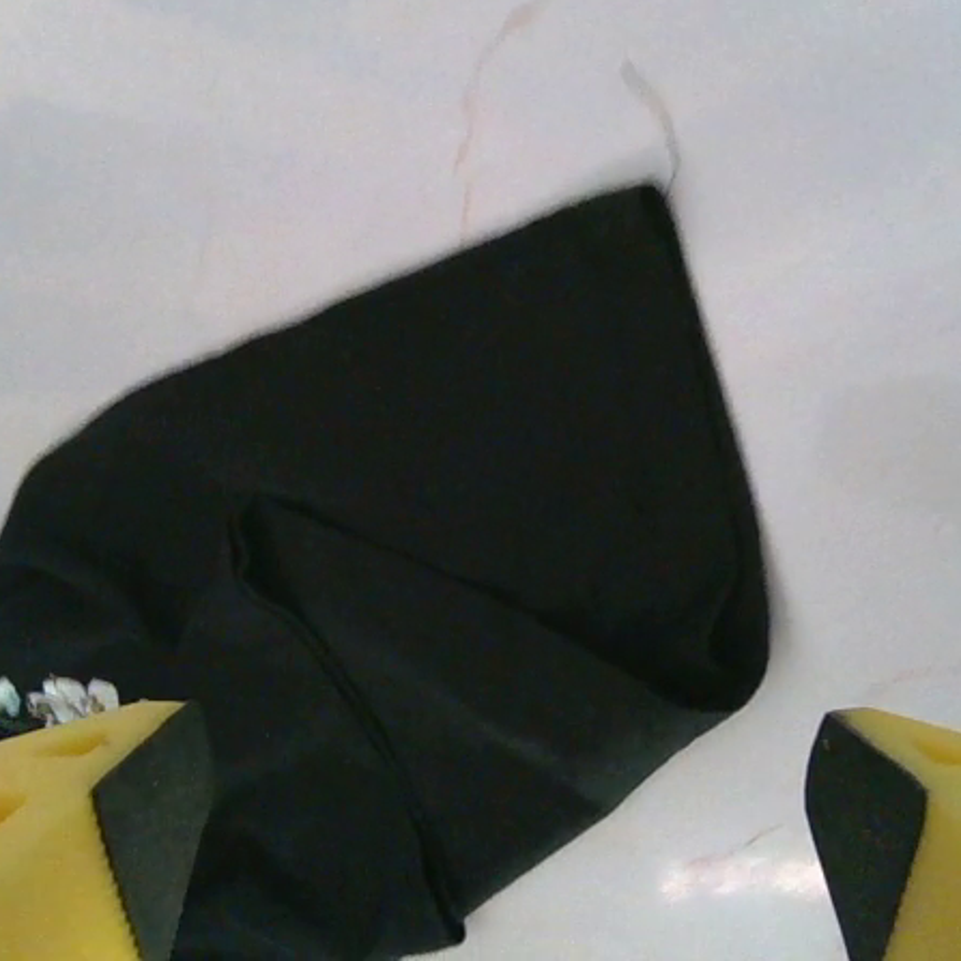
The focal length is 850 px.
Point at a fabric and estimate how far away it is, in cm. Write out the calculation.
Pixel: (431, 532)
Opposite edges: (253, 341), (485, 897)
Size in the image = sqrt((485 - 253)**2 + (897 - 341)**2) = 602 px
True size ~ 21.0 cm
Distance = focal length * true size / size in the image = 850 * 21.0 / 602 = 29.7 cm
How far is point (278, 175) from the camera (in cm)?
29.9
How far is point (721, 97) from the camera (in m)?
0.214
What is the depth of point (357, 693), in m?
0.301
